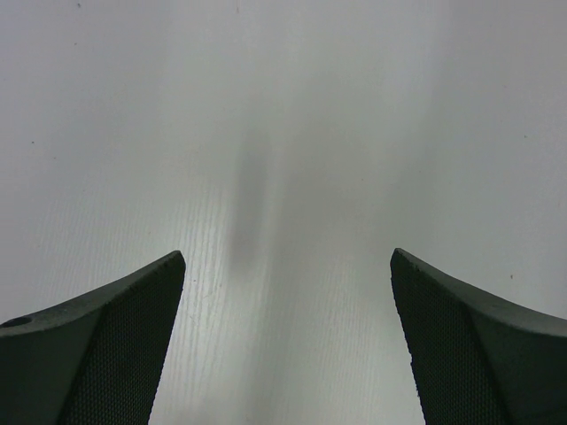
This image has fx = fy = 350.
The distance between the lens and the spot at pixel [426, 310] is 0.109 m.
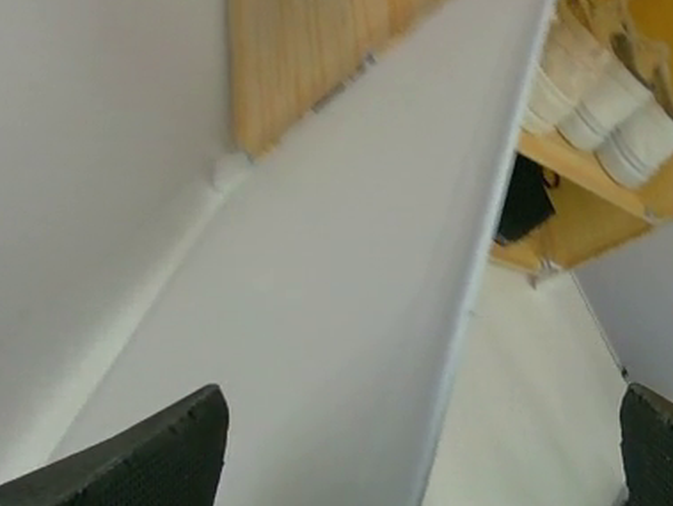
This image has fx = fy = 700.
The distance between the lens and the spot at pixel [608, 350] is 0.858 m.
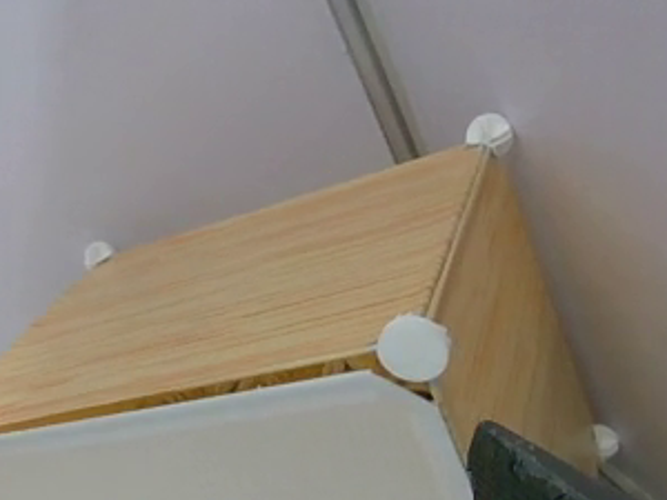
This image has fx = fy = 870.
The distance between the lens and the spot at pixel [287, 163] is 0.893 m.
